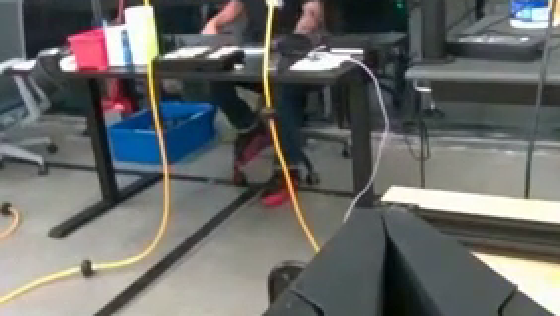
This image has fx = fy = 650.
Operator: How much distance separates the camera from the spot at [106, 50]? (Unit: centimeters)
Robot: The depth is 252.2 cm.
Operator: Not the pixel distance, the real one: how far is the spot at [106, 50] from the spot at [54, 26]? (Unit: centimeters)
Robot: Best guess: 191.2 cm.
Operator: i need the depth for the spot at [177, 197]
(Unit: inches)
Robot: Roughly 123.9 in from the viewpoint.
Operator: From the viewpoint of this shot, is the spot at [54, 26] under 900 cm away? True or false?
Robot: True.
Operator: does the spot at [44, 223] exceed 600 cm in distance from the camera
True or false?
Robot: False.
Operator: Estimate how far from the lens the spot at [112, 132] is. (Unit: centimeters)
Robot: 357.6 cm, roughly.
